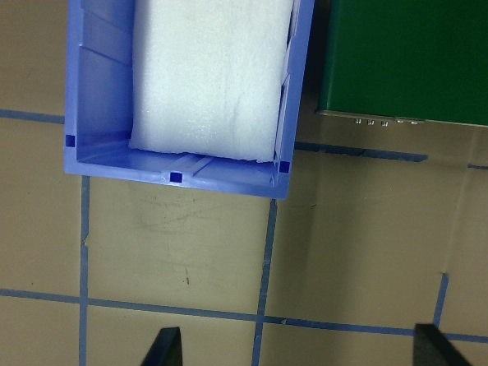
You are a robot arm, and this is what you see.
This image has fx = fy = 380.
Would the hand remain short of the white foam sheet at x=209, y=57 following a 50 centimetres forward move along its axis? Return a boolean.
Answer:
false
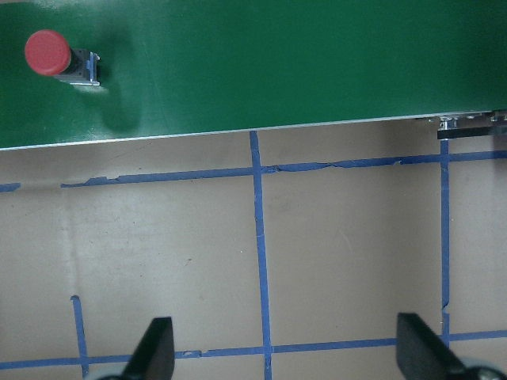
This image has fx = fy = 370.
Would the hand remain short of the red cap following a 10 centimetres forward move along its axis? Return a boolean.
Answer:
true
